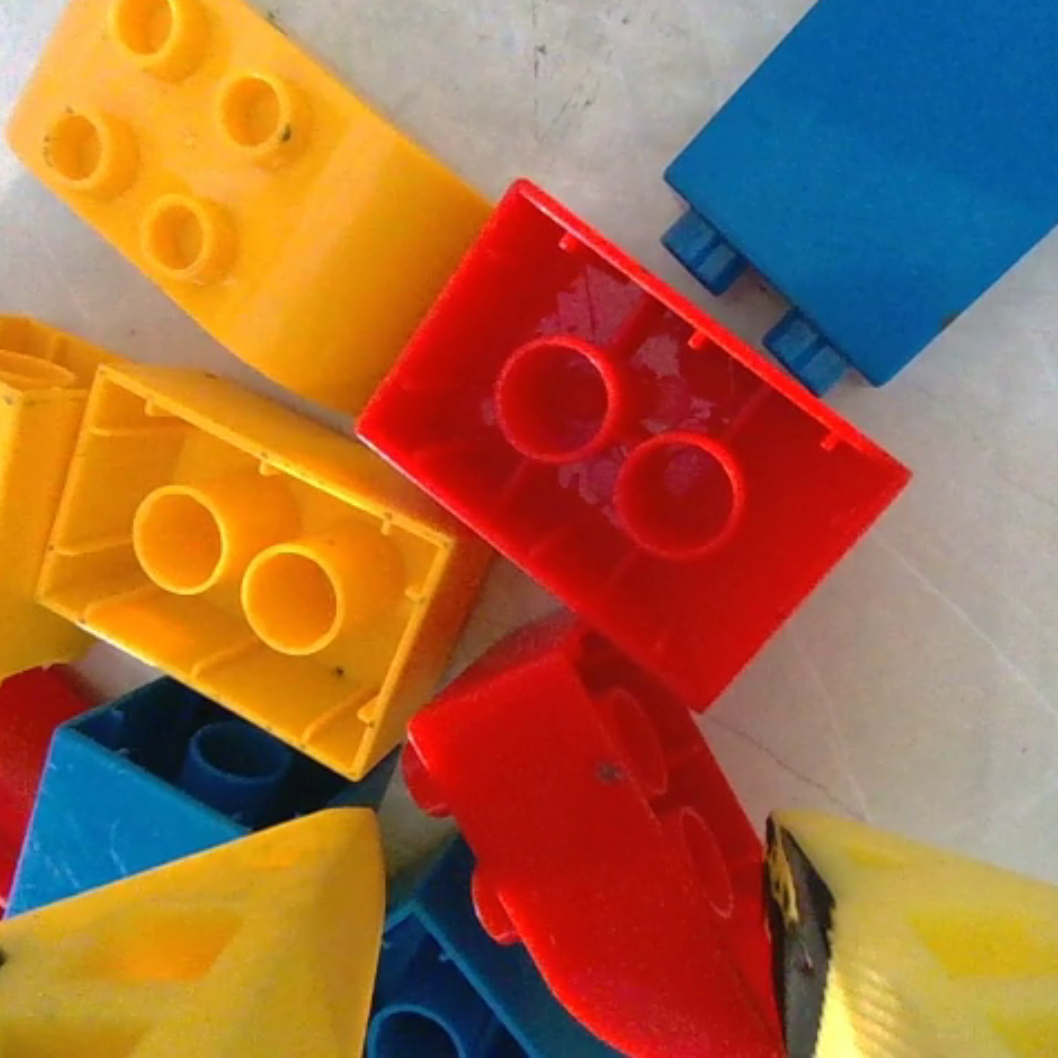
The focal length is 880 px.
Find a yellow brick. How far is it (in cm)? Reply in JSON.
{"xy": [246, 557], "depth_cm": 10.4}
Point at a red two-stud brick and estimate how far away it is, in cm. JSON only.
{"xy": [635, 446], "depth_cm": 8.9}
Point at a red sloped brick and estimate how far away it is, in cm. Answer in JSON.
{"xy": [591, 845], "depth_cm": 8.6}
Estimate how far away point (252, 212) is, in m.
0.098
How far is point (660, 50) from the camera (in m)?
0.102
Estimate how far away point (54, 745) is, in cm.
10.0
